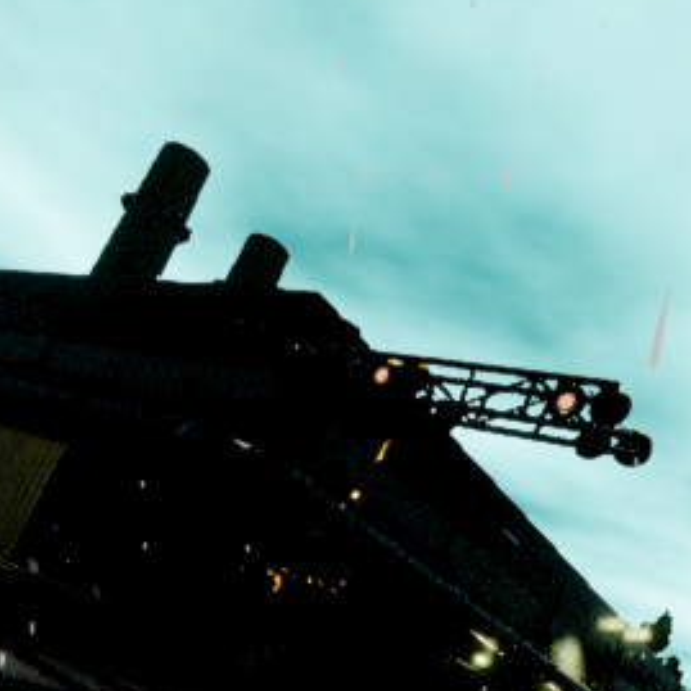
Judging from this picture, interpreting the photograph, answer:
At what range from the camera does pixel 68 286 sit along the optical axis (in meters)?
29.7

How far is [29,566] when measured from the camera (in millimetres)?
15940

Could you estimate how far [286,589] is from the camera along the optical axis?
18.8 meters

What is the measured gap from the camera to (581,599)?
126 feet
